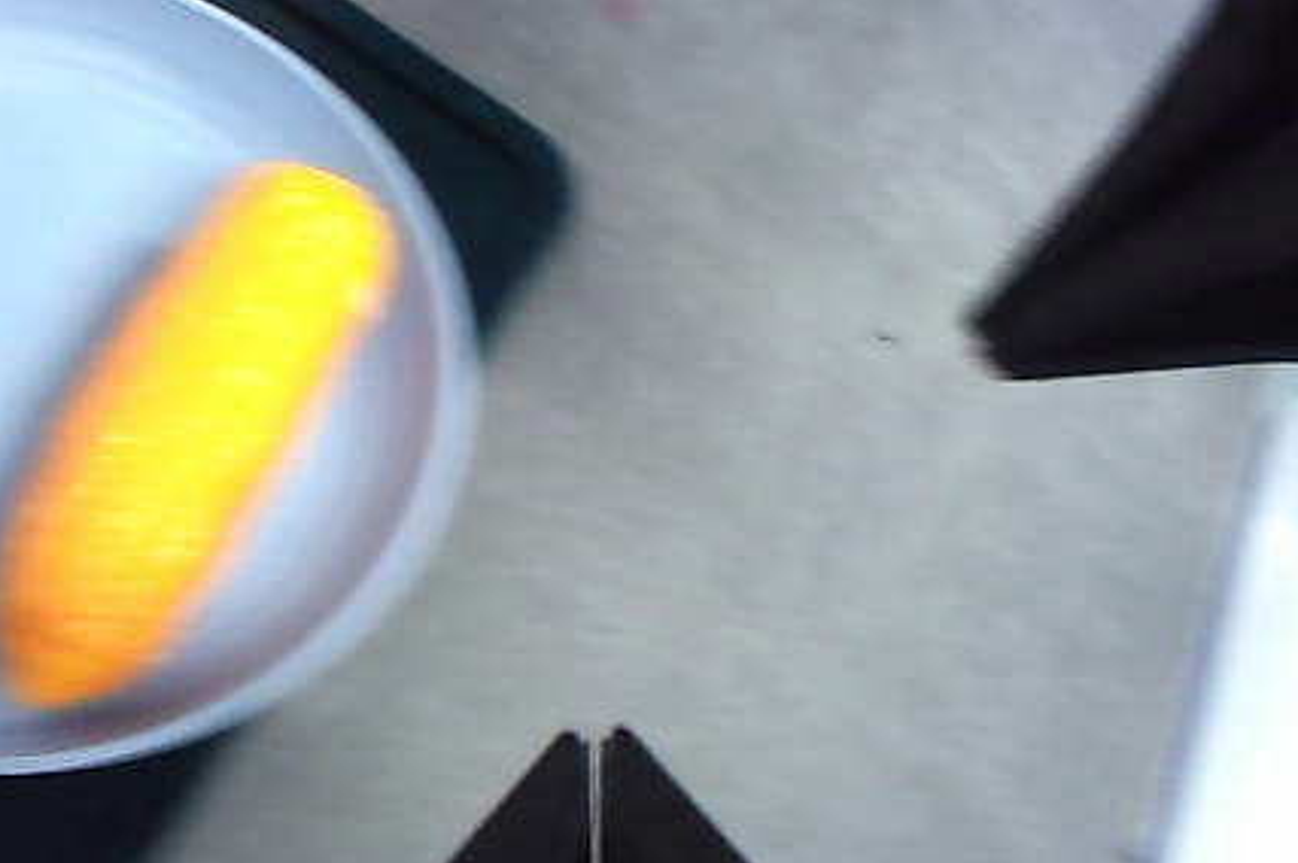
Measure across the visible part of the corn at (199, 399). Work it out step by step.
Actual size: about 13.7 cm
Edge pixels: (7, 691), (343, 181)
Apparent size = sqrt((343 - 7)^2 + (691 - 181)^2) = 611 px
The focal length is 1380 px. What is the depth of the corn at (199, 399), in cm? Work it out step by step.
Depth = focal length * actual size / apparent size = 1380 * 13.7 / 611 = 30.9 cm
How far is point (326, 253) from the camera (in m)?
0.321
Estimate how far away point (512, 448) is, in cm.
37.5
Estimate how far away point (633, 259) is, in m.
0.413
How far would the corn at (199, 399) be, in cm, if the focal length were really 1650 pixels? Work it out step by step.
Depth = focal length * actual size / apparent size = 1650 * 13.7 / 611 = 37.0 cm
